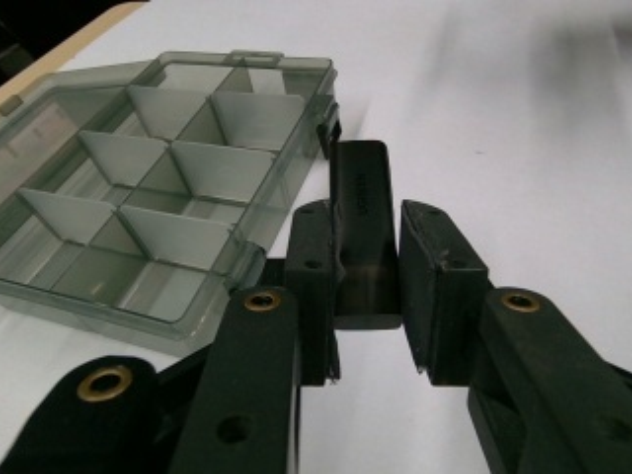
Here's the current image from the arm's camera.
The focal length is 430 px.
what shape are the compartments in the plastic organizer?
Roughly rectangular
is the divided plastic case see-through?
Yes, it's made of translucent grey plastic.
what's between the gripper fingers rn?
A small black rectangular block
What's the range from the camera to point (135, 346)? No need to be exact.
8 in
